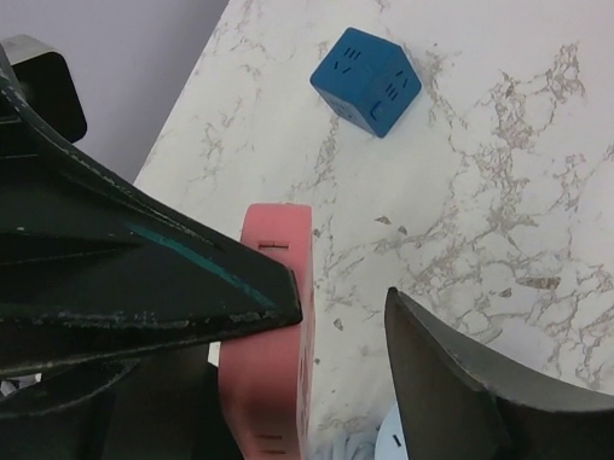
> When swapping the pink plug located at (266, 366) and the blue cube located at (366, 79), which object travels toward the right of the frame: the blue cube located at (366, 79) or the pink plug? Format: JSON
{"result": "the pink plug"}
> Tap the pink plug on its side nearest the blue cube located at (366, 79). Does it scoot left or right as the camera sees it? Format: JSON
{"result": "left"}
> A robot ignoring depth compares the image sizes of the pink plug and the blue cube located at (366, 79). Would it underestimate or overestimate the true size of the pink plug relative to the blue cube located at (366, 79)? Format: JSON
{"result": "overestimate"}
